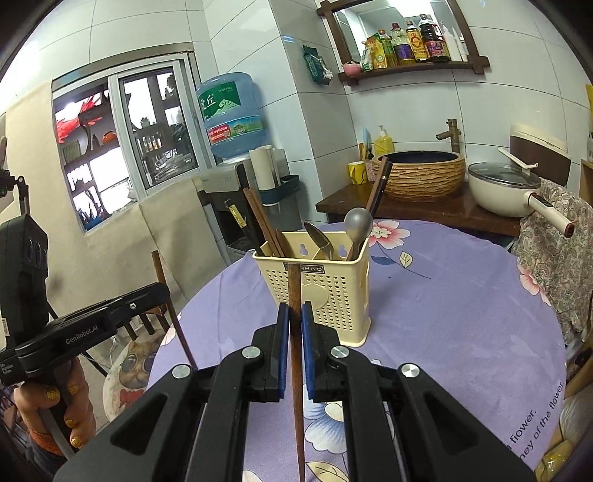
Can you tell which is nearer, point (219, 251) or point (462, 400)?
point (462, 400)

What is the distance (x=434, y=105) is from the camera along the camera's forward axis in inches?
29.42

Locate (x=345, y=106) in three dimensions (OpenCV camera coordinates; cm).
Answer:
(26.4, -76.3, 101.2)

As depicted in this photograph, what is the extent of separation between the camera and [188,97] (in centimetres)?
89.3

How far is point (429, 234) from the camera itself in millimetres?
505

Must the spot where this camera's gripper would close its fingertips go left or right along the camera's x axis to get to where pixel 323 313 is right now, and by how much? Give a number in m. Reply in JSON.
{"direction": "right", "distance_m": 0.036}

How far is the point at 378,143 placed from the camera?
3.229 feet

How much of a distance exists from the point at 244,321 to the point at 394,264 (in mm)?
327

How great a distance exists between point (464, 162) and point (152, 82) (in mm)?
1501

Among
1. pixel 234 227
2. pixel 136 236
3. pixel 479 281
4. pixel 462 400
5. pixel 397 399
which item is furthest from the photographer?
pixel 234 227

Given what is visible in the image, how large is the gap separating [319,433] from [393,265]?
1.161 feet

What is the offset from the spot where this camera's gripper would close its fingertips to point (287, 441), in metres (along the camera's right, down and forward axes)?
(-0.011, 0.191, 0.070)

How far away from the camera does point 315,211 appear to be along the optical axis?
1057 mm

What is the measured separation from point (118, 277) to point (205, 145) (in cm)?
79.4

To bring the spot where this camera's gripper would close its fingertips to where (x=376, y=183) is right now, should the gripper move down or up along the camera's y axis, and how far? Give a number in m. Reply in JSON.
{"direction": "up", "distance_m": 0.118}

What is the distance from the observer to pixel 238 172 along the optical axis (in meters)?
0.824

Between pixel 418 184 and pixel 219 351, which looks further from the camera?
pixel 418 184

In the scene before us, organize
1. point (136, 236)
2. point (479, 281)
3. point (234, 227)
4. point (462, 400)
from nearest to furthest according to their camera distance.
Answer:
1. point (462, 400)
2. point (479, 281)
3. point (136, 236)
4. point (234, 227)

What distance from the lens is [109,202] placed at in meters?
0.822

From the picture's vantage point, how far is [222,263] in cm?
122.0

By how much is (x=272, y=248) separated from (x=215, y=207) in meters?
0.849

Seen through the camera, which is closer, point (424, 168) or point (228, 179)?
point (424, 168)

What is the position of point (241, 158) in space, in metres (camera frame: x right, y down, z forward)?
(-0.226, -0.380, 0.871)

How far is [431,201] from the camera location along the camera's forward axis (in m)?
0.682

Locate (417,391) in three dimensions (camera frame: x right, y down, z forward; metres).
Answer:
(0.035, 0.040, 0.049)

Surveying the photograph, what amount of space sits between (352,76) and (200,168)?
90.5cm

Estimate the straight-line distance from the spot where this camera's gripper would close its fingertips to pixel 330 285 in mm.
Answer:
139
